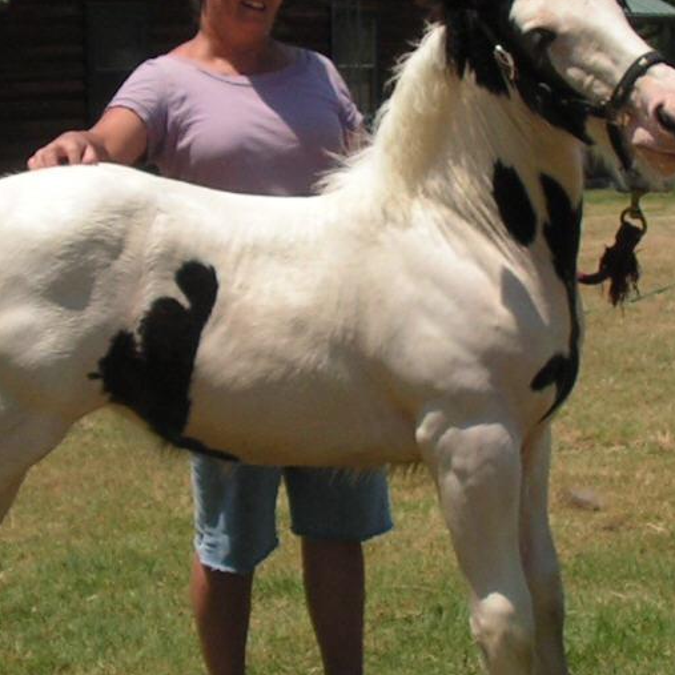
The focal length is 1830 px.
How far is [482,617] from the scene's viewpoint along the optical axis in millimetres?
4076

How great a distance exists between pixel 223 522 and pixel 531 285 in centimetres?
130

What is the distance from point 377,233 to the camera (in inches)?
164

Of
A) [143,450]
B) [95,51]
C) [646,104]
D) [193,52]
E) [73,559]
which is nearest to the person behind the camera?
[646,104]

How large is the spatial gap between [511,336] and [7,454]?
3.82ft

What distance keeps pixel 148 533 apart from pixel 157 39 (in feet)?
46.3

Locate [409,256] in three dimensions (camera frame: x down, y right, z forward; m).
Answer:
(-0.18, 0.16, 4.11)

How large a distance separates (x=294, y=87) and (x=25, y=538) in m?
2.91

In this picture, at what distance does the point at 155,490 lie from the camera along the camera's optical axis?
7.82 metres

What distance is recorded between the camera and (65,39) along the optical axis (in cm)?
1963

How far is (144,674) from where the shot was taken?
18.1 ft

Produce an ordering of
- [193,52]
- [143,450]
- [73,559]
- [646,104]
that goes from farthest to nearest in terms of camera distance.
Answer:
[143,450]
[73,559]
[193,52]
[646,104]

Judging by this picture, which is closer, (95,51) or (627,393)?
(627,393)

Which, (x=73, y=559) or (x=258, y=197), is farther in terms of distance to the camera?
(x=73, y=559)

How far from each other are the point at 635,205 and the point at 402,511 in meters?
3.33

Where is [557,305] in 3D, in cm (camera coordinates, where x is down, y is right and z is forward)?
(-7, 50, 414)

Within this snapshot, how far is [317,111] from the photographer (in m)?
4.84

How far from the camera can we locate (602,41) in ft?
12.9

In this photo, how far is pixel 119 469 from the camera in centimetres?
823

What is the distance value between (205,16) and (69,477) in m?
3.69

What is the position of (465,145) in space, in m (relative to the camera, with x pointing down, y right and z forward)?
(-0.44, 0.29, 4.19)

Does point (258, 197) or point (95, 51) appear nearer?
point (258, 197)

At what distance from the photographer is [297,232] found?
4195 millimetres
